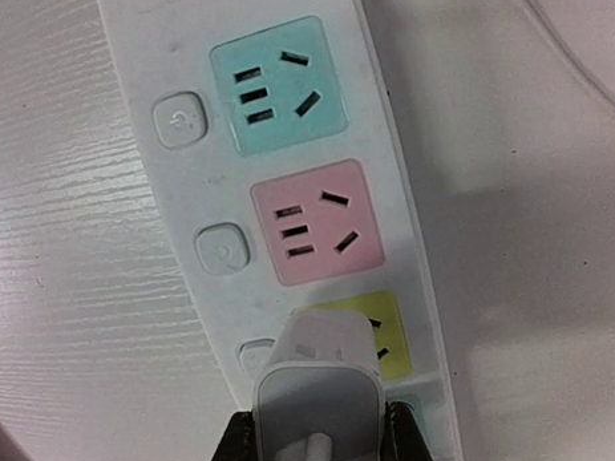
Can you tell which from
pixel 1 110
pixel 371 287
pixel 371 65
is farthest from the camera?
pixel 1 110

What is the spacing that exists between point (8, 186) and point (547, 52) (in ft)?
0.76

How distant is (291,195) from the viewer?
0.434ft

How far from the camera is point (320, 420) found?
90 mm

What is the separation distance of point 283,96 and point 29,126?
0.12m

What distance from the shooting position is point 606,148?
0.473 feet

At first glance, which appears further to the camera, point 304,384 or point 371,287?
point 371,287

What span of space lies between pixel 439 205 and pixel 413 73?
0.155 ft

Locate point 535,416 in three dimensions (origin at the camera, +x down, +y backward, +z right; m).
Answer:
(0.088, -0.184, 0.105)

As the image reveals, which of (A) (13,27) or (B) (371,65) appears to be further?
(A) (13,27)

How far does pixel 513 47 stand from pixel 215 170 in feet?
0.35

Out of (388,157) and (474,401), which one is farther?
(474,401)

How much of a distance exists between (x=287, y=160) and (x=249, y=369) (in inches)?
2.87

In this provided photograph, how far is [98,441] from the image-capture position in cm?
22.2

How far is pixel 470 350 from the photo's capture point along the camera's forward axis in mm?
176

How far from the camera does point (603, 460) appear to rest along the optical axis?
0.623 feet

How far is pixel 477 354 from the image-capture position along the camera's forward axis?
176 millimetres

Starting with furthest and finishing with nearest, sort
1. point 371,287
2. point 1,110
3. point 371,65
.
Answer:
point 1,110, point 371,287, point 371,65

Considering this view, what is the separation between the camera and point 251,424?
0.09 m

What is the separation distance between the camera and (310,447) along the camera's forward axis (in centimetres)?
8.6

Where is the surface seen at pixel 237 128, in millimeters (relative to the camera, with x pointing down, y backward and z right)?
(-29, -128, -20)

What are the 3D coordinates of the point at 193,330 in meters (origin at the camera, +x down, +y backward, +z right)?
(0.043, -0.187, -0.048)

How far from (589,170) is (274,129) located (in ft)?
0.38
